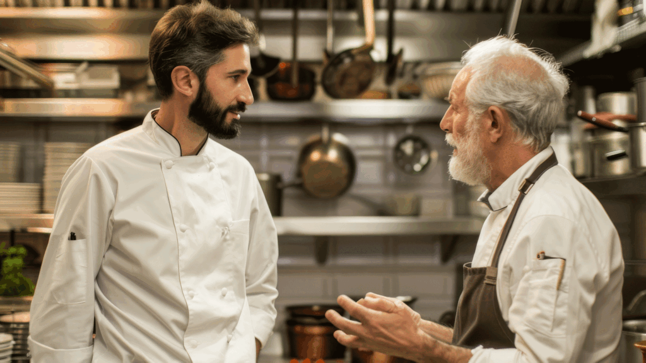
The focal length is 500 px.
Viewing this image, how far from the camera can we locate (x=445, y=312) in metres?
2.46

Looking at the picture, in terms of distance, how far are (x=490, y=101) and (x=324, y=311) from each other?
5.03ft

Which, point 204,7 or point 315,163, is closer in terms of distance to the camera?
point 204,7

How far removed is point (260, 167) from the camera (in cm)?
281

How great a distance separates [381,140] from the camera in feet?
9.42

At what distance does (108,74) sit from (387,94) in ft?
4.58

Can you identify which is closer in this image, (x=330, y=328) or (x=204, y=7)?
(x=204, y=7)

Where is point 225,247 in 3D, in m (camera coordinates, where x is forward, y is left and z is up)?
(1.33, 0.26, -0.17)

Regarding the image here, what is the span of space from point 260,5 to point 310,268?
1470mm

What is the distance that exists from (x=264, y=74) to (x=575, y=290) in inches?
73.3

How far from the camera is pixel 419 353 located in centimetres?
109

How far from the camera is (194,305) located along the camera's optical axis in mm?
1223

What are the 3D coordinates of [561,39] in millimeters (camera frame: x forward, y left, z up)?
(2705, -1285, 765)

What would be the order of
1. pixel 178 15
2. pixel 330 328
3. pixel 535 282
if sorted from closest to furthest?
pixel 535 282 → pixel 178 15 → pixel 330 328

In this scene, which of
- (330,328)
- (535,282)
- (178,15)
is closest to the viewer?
(535,282)

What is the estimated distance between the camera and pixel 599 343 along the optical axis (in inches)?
41.8

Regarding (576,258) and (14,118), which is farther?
(14,118)

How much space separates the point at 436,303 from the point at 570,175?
1.82 meters

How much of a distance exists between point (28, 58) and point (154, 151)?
1929mm

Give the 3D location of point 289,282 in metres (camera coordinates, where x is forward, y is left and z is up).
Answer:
(2.80, 0.18, -0.56)

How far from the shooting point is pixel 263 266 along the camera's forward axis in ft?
5.02

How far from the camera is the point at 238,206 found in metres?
1.42

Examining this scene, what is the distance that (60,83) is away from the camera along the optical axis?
8.13 feet
